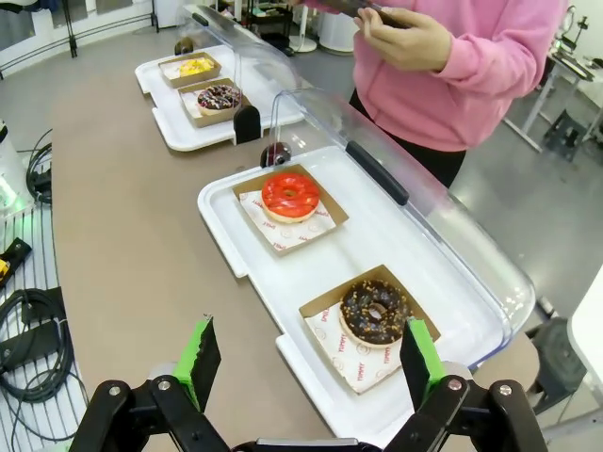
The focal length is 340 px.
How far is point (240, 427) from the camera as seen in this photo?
0.348 meters

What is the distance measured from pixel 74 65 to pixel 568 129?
16.187ft

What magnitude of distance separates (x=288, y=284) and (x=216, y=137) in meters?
0.323

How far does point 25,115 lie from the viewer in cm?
202.9

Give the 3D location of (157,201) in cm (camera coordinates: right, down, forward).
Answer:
(-24.2, -5.4, 53.9)

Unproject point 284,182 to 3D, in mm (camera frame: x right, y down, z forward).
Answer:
(-28, -82, 536)

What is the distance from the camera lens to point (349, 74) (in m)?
2.770

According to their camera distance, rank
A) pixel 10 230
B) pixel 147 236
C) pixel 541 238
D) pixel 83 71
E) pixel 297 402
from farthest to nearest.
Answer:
pixel 83 71
pixel 541 238
pixel 10 230
pixel 147 236
pixel 297 402

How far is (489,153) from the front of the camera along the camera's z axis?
2349 millimetres

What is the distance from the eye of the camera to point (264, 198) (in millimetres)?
519

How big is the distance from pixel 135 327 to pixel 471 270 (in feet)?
1.333

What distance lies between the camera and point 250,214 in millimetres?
533

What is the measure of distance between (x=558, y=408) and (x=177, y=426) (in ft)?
5.931

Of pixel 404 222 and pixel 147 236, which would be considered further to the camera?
pixel 404 222

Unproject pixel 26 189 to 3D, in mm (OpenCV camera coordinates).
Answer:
(-719, -116, 681)

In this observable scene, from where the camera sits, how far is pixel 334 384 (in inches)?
15.08

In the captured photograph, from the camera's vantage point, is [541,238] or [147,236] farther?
[541,238]

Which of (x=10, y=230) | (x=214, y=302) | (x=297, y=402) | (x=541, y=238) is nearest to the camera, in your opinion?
(x=297, y=402)

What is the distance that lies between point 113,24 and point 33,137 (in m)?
1.981

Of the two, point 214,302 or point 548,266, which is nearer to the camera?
point 214,302

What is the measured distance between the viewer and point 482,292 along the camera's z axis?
277 millimetres

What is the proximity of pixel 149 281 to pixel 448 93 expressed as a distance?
0.602 m

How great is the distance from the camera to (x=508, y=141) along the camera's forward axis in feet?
8.246
